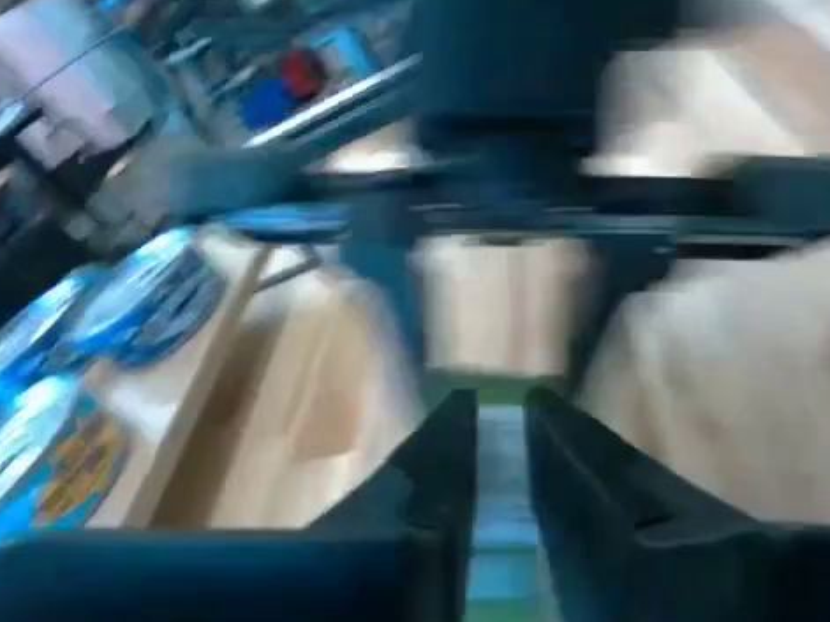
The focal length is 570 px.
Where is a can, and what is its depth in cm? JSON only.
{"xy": [155, 302], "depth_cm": 30.0}
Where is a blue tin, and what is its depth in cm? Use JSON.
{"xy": [34, 478], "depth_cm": 22.2}
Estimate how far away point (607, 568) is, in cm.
6.6
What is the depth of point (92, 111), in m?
3.80
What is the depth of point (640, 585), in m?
0.06
